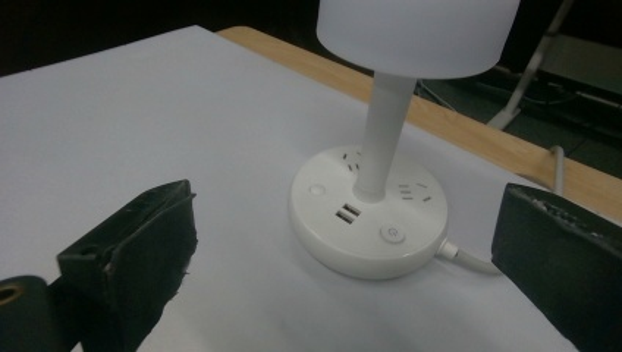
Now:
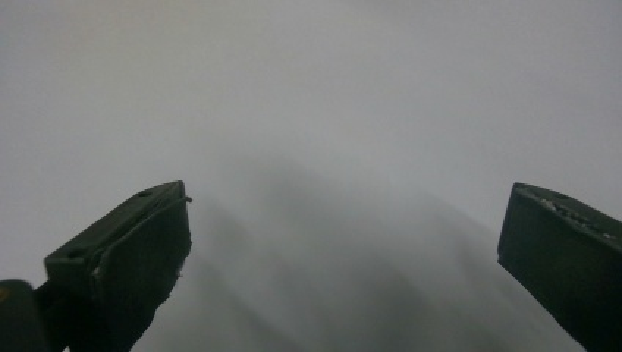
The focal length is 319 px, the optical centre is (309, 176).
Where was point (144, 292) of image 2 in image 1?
on the gripper
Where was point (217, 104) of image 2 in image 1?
out of view
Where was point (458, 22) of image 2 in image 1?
out of view
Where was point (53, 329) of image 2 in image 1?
on the gripper
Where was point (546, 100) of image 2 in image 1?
out of view
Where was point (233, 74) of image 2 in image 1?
out of view
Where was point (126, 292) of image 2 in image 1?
on the gripper
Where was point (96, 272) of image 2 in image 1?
on the gripper
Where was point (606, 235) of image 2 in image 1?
on the gripper
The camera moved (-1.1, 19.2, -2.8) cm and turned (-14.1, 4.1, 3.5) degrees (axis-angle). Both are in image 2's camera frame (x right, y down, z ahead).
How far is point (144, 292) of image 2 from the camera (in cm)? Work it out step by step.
Match in image 1: it moves with the camera, so can't triangulate
Estimated depth ≈ 6.7 cm
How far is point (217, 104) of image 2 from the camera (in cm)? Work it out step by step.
Match in image 1: out of view, so can't triangulate
Estimated depth ≈ 16.1 cm
